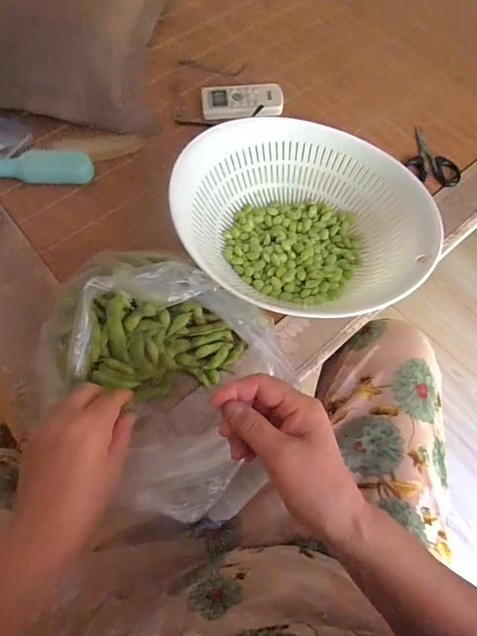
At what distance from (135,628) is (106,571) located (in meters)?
0.061

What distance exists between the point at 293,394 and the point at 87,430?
0.164 meters

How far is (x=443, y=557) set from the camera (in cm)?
39.6

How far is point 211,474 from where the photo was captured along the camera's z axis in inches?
14.91

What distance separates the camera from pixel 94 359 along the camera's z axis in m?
0.400

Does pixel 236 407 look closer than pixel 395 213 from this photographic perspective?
Yes

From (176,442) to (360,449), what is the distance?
0.674ft

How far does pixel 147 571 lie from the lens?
1.350 ft

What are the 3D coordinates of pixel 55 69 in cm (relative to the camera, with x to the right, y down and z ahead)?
(-28.5, -38.8, 60.4)

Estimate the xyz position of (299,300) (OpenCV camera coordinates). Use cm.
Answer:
(6.9, -2.0, 43.4)

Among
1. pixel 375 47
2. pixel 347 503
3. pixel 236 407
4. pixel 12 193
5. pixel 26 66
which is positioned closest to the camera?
pixel 347 503

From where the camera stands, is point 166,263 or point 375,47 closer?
point 166,263

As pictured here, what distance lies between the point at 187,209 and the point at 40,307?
0.675 feet

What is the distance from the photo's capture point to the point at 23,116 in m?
0.614

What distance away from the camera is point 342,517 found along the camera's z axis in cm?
26.3

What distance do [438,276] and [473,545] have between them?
2.209 feet

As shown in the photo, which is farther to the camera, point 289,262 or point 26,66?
point 26,66

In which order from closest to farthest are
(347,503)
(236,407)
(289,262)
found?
(347,503) < (236,407) < (289,262)

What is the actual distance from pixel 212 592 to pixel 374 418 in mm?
238

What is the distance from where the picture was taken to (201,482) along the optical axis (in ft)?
1.223

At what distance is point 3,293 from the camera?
473mm

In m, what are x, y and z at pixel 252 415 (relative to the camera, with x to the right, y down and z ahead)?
(0.011, 0.074, 0.295)

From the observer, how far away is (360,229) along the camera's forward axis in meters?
0.491
